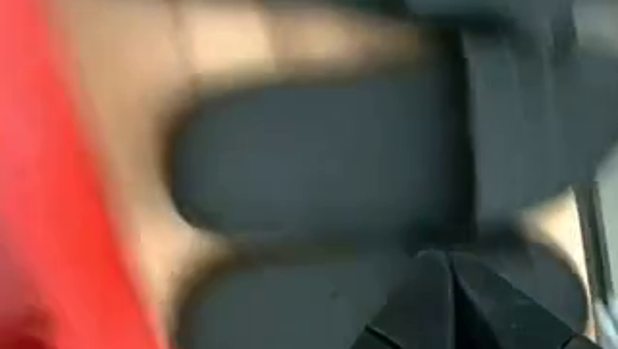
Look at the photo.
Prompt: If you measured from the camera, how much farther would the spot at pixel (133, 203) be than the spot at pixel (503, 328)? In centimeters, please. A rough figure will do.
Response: The gap is 27 cm.

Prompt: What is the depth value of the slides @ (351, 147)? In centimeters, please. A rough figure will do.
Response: Roughly 36 cm.

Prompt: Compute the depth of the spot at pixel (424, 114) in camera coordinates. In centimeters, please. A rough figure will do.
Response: Depth: 37 cm.

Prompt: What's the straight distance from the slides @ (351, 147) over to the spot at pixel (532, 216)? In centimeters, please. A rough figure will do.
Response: Somewhere around 12 cm.

